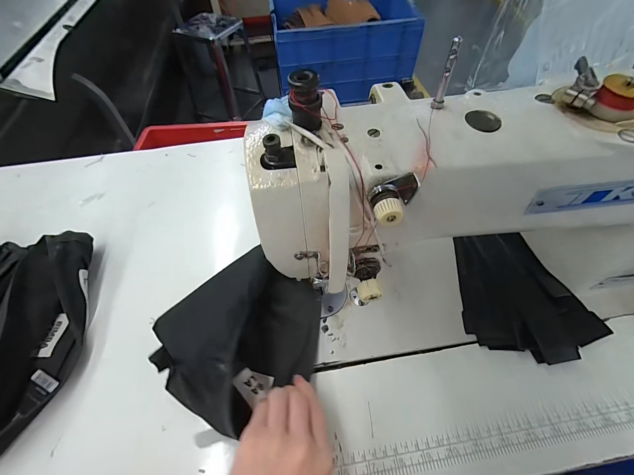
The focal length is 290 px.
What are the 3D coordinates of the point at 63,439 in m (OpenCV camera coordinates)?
(-0.242, 0.192, 0.277)

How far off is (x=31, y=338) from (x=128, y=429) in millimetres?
153

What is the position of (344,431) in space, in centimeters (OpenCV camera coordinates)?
(2.6, 18.2, 27.1)

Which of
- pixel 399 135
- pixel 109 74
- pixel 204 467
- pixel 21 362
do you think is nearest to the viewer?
pixel 399 135

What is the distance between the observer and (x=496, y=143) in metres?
0.17

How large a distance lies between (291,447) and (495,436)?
0.647ft

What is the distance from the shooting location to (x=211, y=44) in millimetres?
1579

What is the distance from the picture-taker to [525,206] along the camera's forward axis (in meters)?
0.19

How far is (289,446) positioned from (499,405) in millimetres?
212

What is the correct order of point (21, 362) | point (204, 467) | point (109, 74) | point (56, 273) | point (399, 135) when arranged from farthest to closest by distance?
point (109, 74) → point (56, 273) → point (21, 362) → point (204, 467) → point (399, 135)

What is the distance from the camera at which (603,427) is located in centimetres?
26.7

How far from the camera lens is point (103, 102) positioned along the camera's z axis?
1.10m

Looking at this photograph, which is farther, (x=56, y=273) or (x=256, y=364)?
(x=56, y=273)

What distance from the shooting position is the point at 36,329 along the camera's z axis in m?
0.32

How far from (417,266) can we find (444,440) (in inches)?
7.11

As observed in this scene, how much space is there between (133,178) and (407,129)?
483 millimetres

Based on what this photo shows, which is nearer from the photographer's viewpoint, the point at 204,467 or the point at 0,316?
the point at 204,467

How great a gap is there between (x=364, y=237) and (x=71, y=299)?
0.35 meters

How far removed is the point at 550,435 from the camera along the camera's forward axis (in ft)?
0.87

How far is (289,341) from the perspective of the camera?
1.035 feet

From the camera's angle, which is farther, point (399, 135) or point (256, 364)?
point (256, 364)

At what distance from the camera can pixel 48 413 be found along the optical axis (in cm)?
28.9

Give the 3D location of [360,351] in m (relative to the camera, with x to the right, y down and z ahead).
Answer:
(0.046, 0.122, 0.310)
